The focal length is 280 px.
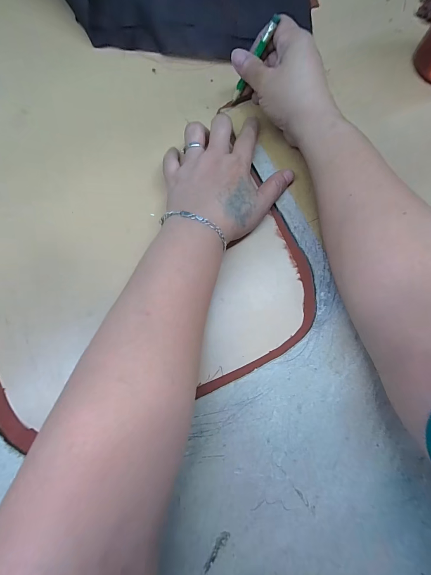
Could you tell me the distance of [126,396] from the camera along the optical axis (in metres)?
0.139

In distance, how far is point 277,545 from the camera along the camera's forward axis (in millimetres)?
195

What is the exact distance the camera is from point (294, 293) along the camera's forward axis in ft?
0.807

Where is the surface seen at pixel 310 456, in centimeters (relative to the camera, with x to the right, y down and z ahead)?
(7.1, 12.6, 20.9)

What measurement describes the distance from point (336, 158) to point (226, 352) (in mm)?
176

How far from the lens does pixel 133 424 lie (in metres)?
0.135

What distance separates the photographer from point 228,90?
0.994ft

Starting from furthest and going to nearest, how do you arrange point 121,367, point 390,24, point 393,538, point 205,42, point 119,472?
point 390,24, point 205,42, point 393,538, point 121,367, point 119,472

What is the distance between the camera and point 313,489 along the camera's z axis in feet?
0.669

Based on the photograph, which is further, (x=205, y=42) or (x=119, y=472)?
(x=205, y=42)

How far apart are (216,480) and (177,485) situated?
28mm

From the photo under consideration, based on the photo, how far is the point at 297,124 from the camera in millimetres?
238

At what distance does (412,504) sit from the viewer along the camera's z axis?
0.669ft

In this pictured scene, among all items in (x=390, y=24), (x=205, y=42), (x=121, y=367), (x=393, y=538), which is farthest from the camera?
(x=390, y=24)

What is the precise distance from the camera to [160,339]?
16.0 cm

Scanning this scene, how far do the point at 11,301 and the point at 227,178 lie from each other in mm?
213

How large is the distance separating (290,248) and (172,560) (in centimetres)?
25.2

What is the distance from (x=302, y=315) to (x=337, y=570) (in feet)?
0.579

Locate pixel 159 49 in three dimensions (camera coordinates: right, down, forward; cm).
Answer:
(-6.2, -26.4, 31.1)

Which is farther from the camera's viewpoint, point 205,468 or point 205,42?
point 205,42

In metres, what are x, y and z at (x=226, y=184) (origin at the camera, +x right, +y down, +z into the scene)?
(0.009, -0.085, 0.231)

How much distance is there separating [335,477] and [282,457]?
0.133 ft
